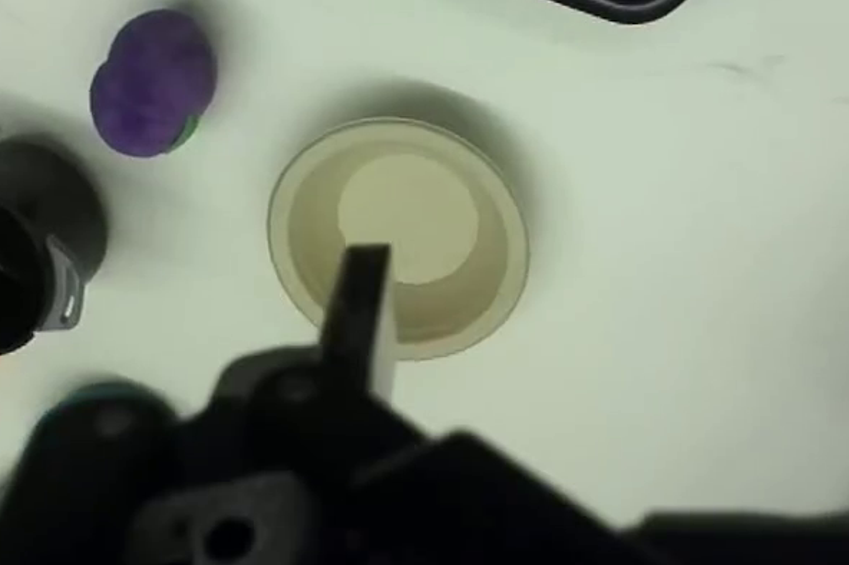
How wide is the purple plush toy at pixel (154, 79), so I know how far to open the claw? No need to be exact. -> 6 cm
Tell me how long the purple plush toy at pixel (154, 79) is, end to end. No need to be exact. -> 9 cm
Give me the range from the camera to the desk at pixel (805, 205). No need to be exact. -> 61 cm
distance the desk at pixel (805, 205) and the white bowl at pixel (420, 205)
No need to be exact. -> 23 cm
